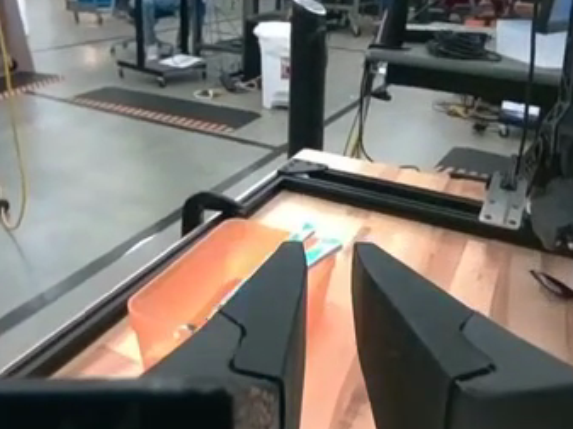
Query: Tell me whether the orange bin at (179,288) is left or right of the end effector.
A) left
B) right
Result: A) left
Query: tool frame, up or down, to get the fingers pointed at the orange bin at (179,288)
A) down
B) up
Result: A) down
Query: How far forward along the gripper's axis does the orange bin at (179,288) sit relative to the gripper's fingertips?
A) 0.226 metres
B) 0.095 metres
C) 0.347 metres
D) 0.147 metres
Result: C) 0.347 metres
